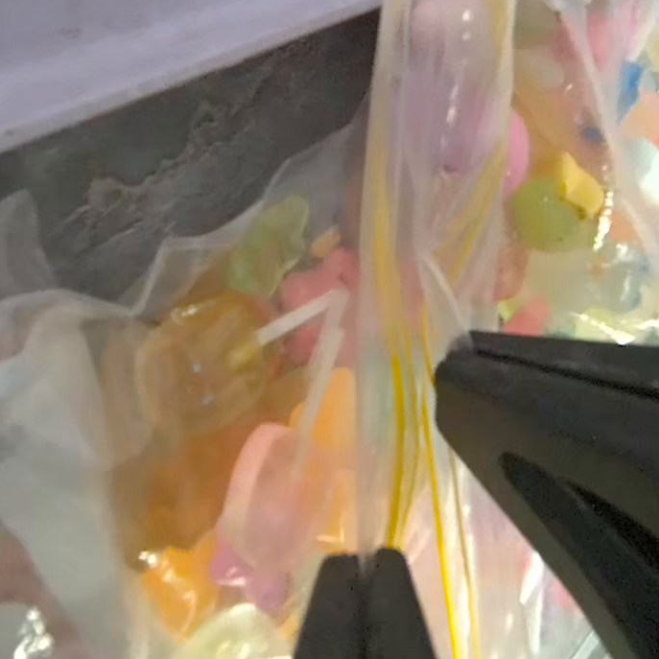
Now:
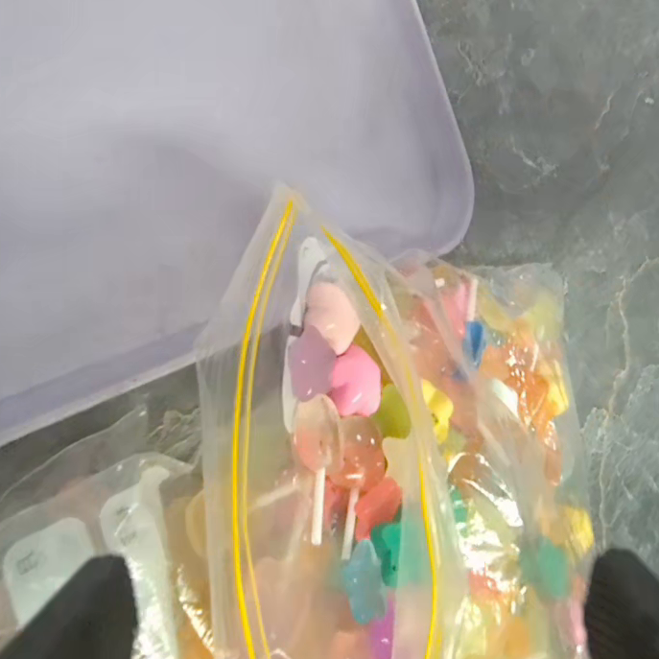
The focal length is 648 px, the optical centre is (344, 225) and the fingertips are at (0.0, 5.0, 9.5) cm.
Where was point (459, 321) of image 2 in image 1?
[615, 59]
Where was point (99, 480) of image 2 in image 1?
out of view
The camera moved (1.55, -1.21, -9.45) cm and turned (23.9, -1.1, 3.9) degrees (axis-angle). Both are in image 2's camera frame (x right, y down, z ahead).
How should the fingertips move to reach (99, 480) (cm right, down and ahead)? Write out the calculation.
Same point in image 1: out of view, so can't triangulate
Estimated depth ≈ 16.2 cm
Right of the camera ≈ -6.1 cm
Down from the camera ≈ 6.0 cm
From the fingertips = (right, down, depth) - fingertips = (-6.1, 6.0, 16.2) - (0.0, 5.0, 9.5) = (-6.1, 1.0, 6.7) cm
Between the fingers? no
